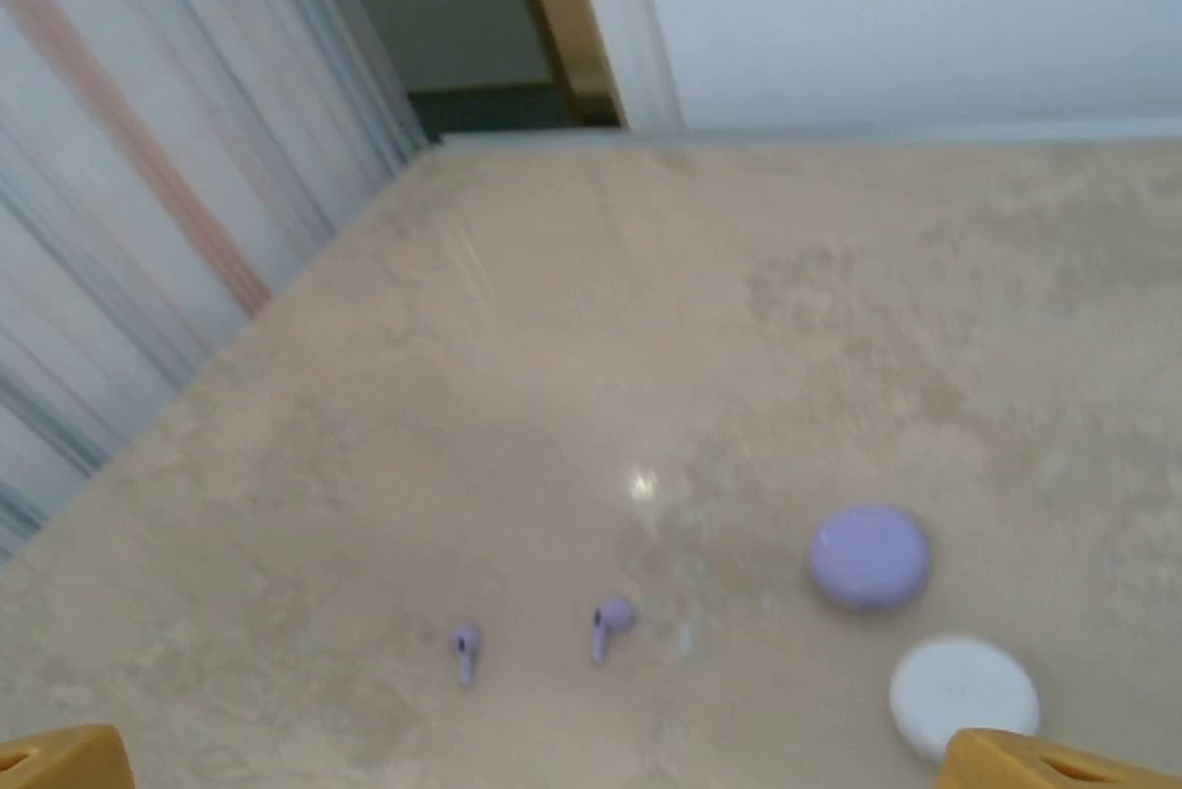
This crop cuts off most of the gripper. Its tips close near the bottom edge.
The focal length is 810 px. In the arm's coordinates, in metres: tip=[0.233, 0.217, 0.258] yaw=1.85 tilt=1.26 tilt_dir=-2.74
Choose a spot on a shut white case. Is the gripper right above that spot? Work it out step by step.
Shut white case: at (962, 696)
Going straight down, the gripper lands: below the image
Offset right in the image ≈ 0.083 m
Offset up in the image ≈ 0.106 m
Image right, in the arm's axes = (cos(yaw), sin(yaw)) = (cos(1.85), sin(1.85)) = (-0.276, 0.961)
Image up, in the arm's axes = (-sin(yaw), cos(yaw)) = (-0.961, -0.276)
Move = offset right × image right + offset up × image up = 0.083 × (-0.276, 0.961) + 0.106 × (-0.961, -0.276) = (-0.125, 0.051) m
New position = tip + move = (0.233, 0.217) + (-0.125, 0.051) = (0.108, 0.268) m
Distance to move = √((-0.125)² + 0.051²) = 0.135 m
Lined up (within 0.02 m)? 0.135 ≥ 0.02, so no
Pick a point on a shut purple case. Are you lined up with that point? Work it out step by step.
Shut purple case: at (871, 557)
Going straight down, the gripper lands: below the image
Offset right in the image ≈ 0.069 m
Offset up in the image ≈ 0.174 m
Image right, in the arm's axes = (cos(yaw), sin(yaw)) = (cos(1.85), sin(1.85)) = (-0.276, 0.961)
Image up, in the arm's axes = (-sin(yaw), cos(yaw)) = (-0.961, -0.276)
Move = offset right × image right + offset up × image up = 0.069 × (-0.276, 0.961) + 0.174 × (-0.961, -0.276) = (-0.186, 0.018) m
New position = tip + move = (0.233, 0.217) + (-0.186, 0.018) = (0.047, 0.235) m
Distance to move = √((-0.186)² + 0.018²) = 0.187 m
Lined up (within 0.02 m)? 0.187 ≥ 0.02, so no
